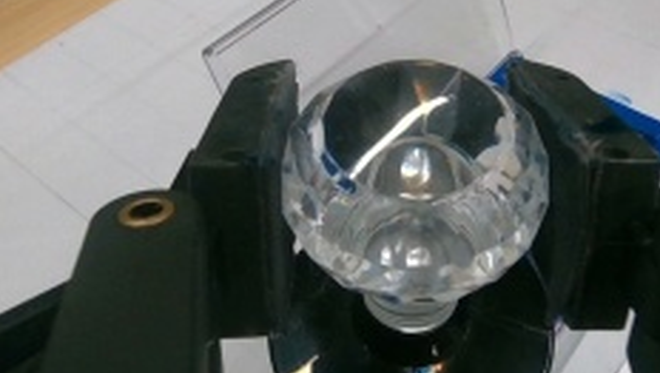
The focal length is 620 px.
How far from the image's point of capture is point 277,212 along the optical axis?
8.6 cm

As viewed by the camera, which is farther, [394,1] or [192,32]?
[192,32]

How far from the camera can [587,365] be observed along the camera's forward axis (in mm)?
209

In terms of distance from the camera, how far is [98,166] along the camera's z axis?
28.5 cm

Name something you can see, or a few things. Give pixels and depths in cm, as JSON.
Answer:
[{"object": "stamp", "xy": [413, 197], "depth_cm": 8.5}]

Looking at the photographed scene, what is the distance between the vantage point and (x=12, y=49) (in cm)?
37.0

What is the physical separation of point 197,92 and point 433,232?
245 mm

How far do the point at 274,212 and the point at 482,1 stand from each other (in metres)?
0.21

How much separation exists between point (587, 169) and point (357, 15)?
6.18 inches

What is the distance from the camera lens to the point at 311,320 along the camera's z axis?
0.11 metres

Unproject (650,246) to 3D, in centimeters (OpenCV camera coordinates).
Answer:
(4.2, 0.8, 7.8)

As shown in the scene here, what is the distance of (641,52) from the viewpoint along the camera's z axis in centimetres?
29.9

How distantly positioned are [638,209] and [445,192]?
25mm

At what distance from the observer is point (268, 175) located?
0.08 meters

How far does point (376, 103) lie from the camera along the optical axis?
94mm

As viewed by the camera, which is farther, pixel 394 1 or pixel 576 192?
pixel 394 1

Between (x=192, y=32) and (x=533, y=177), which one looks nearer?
(x=533, y=177)

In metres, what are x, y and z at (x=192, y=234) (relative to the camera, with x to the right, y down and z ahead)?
(-0.016, 0.006, 0.074)
